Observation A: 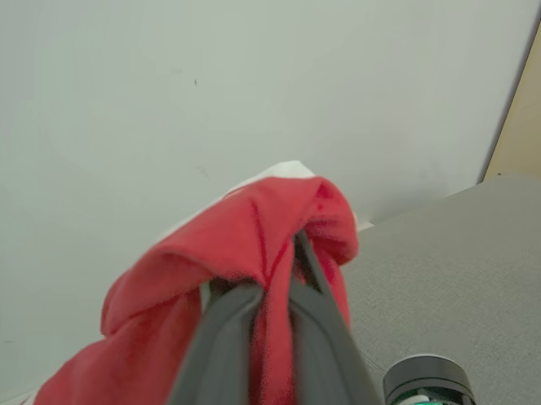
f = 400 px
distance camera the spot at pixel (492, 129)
Around 61.3 in.
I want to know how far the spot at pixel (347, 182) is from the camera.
Approximately 40.5 in.
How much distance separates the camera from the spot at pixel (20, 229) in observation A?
It's about 21.8 in away.
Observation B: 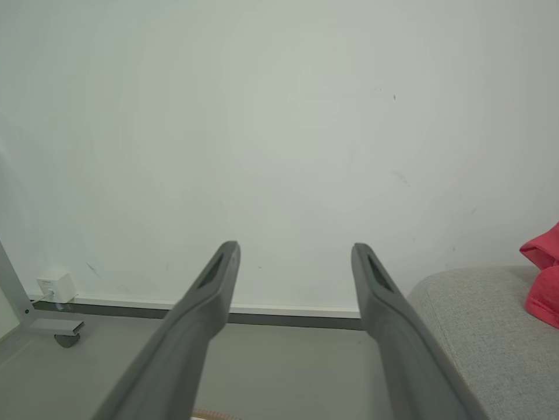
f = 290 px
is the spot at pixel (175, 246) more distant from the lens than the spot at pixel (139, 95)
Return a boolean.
true
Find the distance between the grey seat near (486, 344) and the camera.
Close to 11.1 in.
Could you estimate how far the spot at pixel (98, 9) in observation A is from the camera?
I'd say 19.6 in.
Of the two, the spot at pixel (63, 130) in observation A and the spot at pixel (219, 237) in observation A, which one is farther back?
It would be the spot at pixel (63, 130) in observation A.
